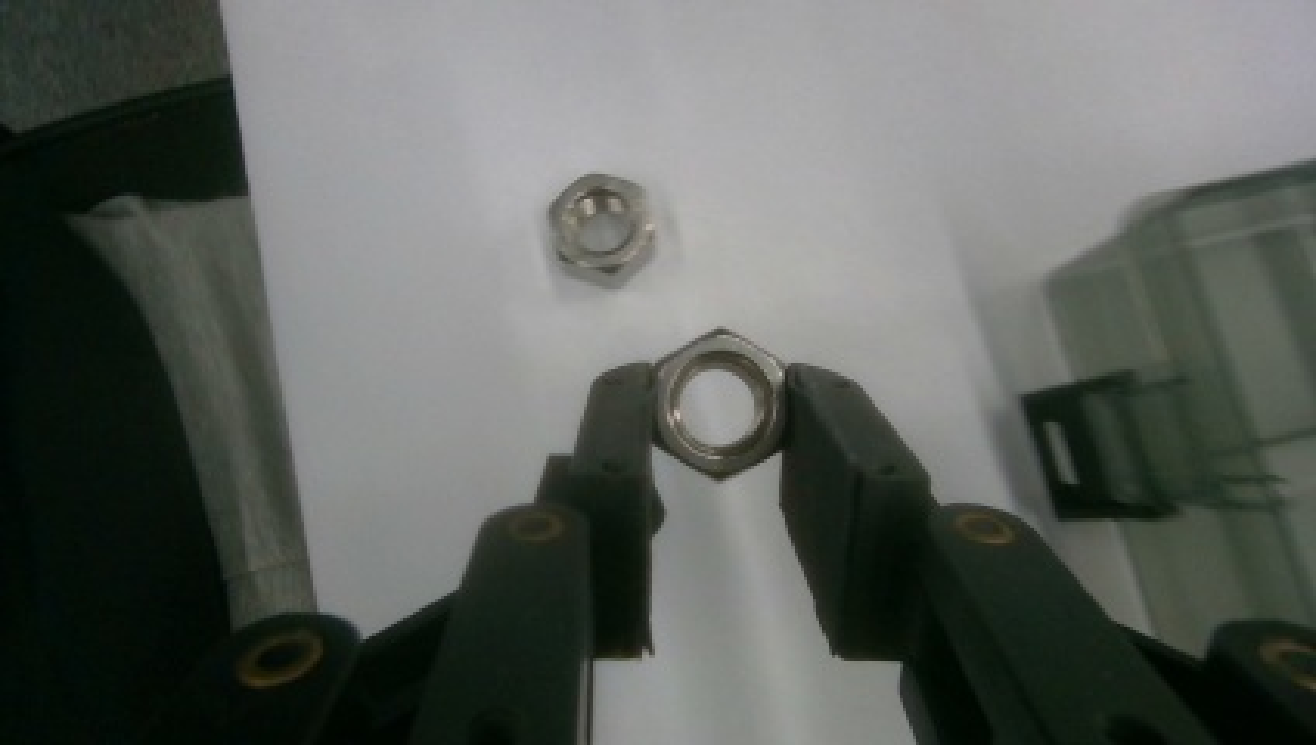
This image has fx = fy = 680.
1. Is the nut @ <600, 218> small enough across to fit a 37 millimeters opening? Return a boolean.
true
